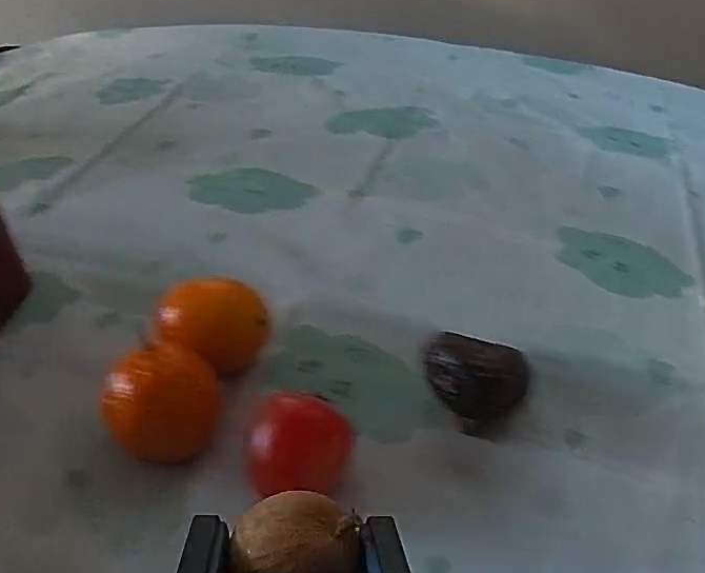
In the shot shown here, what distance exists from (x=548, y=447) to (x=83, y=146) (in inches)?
13.22

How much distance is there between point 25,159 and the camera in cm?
38.8

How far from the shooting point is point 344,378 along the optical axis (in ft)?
0.76

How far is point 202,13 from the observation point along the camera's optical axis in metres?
0.78

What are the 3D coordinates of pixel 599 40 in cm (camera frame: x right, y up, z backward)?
(26.8, 27.0, -63.1)

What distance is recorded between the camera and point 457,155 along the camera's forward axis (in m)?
0.35

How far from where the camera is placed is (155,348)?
19.9cm

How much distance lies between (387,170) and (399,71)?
0.15 m

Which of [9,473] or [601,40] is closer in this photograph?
[9,473]

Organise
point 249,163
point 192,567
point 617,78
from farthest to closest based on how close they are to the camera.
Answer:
point 617,78 > point 249,163 > point 192,567

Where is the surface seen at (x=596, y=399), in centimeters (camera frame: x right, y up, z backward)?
(8.9, -3.8, -22.0)

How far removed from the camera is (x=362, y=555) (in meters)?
0.11

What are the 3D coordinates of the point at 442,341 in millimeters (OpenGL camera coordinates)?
(30, -18, -211)

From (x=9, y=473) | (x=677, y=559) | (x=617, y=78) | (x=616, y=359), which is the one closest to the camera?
(x=677, y=559)

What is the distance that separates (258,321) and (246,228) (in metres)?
0.09

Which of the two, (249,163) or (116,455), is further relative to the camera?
(249,163)

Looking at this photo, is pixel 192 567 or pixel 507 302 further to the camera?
pixel 507 302

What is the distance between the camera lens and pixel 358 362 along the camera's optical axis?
9.33 inches

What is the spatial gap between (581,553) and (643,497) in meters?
0.03

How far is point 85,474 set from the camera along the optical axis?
0.656 feet

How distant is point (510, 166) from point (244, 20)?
0.55 meters

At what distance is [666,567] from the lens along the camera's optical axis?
0.17 m

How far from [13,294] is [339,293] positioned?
147 mm
